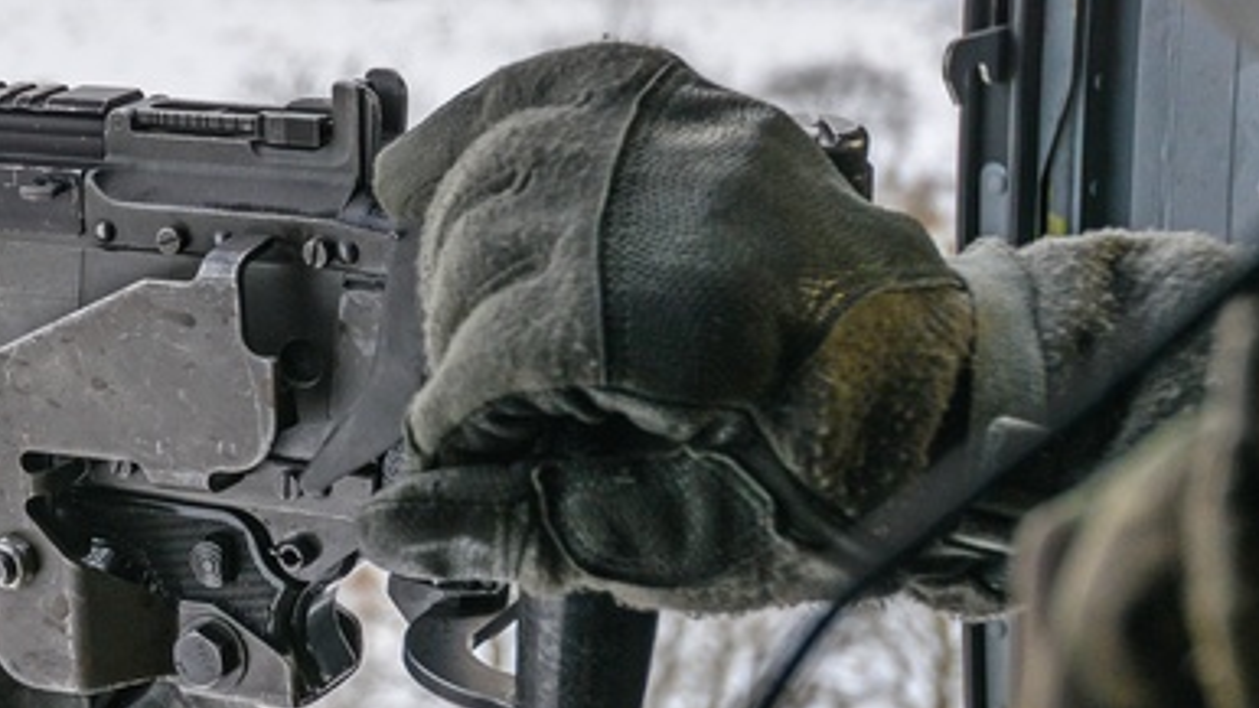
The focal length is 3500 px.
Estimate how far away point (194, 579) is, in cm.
90.3
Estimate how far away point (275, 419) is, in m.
0.862
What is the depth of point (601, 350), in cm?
68.8
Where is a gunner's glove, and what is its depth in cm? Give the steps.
Pixel: (657, 344)
Opposite edges: (376, 174), (898, 487)
Size in pixels = √((898 − 376)² + (487 − 174)²) = 609 px
Actual size ≈ 12.4 cm
Distance = focal length × actual size / size in pixels = 3500 × 12.4 / 609 = 71.3 cm
